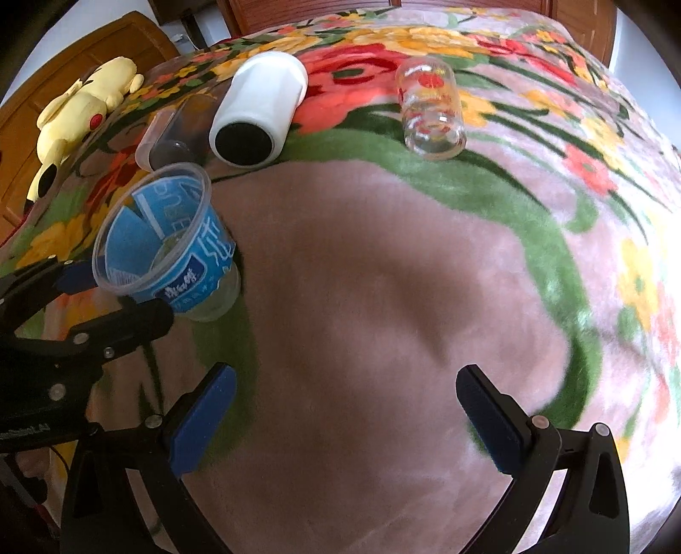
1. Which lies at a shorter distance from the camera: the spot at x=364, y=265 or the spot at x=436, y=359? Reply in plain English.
Weighing the spot at x=364, y=265 against the spot at x=436, y=359 for camera distance, the nearer is the spot at x=436, y=359.
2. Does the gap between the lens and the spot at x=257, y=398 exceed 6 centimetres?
yes
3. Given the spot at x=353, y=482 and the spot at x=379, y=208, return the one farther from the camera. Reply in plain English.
In terms of distance to the camera, between the spot at x=353, y=482 and the spot at x=379, y=208 the larger belongs to the spot at x=379, y=208.
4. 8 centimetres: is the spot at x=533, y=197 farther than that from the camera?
yes
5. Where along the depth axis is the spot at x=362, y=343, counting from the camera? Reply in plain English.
The range from the camera to the spot at x=362, y=343 is 16.1 centimetres.
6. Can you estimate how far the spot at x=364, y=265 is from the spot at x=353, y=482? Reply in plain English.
The actual distance between the spot at x=353, y=482 and the spot at x=364, y=265 is close to 13.2 centimetres.
